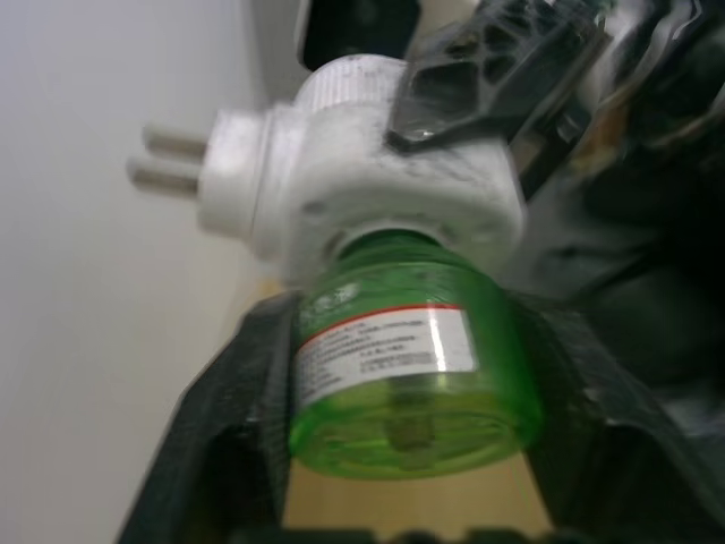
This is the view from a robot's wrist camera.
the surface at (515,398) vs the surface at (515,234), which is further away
surface at (515,234)
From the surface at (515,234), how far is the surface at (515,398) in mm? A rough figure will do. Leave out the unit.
38
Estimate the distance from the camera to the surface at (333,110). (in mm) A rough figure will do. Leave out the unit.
89
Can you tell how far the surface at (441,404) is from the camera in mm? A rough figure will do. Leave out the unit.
61
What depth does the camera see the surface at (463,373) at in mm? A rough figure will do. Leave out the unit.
63
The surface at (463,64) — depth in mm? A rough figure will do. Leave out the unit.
90
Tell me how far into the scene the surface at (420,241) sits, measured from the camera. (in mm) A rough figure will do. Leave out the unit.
89
